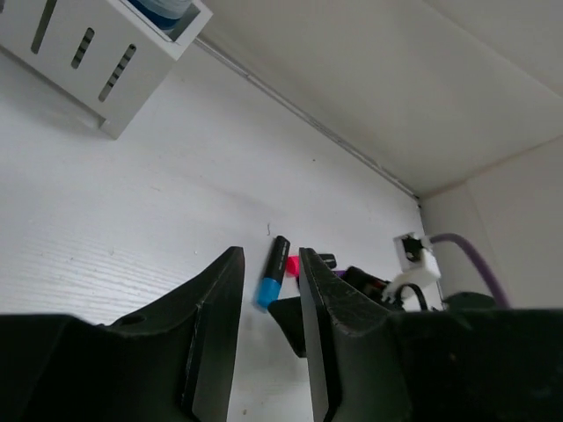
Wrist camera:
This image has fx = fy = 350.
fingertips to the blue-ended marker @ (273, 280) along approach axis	12.4 cm
